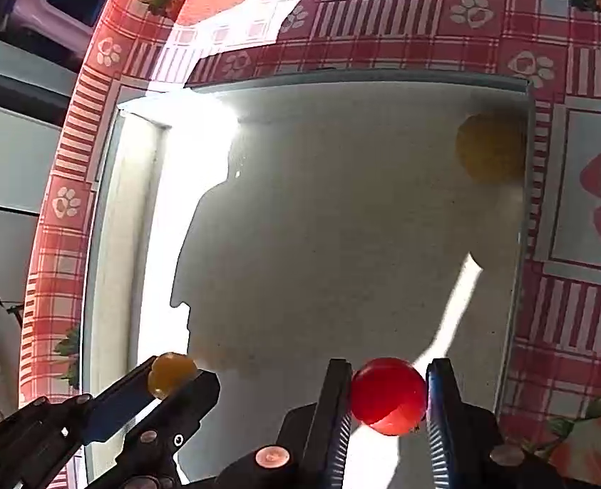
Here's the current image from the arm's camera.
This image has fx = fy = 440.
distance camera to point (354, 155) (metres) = 0.18
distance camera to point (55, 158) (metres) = 0.23
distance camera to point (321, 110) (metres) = 0.19
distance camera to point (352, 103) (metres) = 0.18
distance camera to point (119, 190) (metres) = 0.23
